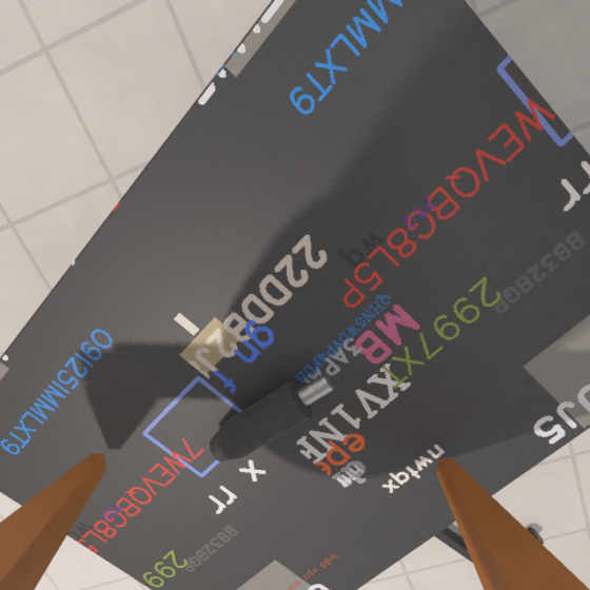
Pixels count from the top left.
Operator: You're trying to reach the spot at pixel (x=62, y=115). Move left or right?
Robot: Pretty sure it's left.
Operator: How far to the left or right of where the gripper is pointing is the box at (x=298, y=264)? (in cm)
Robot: Just about 0.9 centimeters to the right.
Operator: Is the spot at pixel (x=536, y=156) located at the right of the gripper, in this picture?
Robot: yes
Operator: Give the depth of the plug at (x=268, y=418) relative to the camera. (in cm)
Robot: About 10.6 centimeters.
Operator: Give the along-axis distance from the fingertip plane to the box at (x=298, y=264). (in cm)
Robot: Still 0.6 centimeters.
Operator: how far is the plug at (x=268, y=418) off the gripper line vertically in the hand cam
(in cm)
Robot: 2.1 centimeters up in the tool frame.
